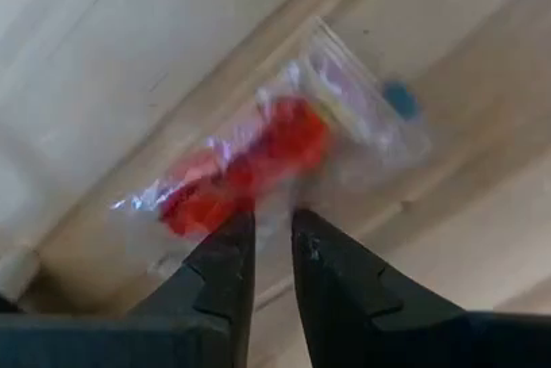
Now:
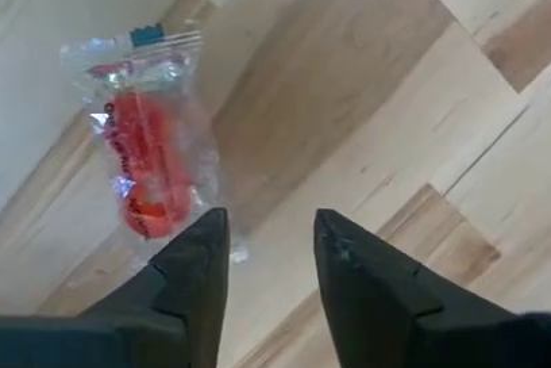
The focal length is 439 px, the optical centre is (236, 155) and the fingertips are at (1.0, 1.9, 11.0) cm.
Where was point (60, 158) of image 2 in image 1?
[253, 54]
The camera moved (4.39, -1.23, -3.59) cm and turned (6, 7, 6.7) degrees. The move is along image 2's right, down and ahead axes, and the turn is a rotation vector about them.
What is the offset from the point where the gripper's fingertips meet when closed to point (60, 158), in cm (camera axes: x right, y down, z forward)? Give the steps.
In image 1: (253, 54)
Lens distortion: small
With the camera's turn undone = (253, 54) rotated by (-6, -7, -6.7) degrees = (190, 103)
Shift in x = 190 - 60 = 130 px
Pixels from centre = 190 - 236 = -46 px
Depth = (focal length · move right - pixels from centre · move ahead) / shift = (439 · 4.39 - (-46) · (-3.59)) / 130 = (1927.21 - 165.14) / 130 = 1762.07 / 130 = 13.6 cm
Right of the camera = (x - centre x) · depth / focal length = (60 - 236) · 13.6 / 439 = -5.5 cm
Down from the camera = (y - centre y) · depth / focal length = (158 - 155) · 13.6 / 439 = 0.1 cm
Offset = (right, down, depth) - fingertips = (-5.5, 0.1, 13.6) - (1.0, 1.9, 11.0) = (-6.5, -1.8, 2.6) cm
Between the fingers? no
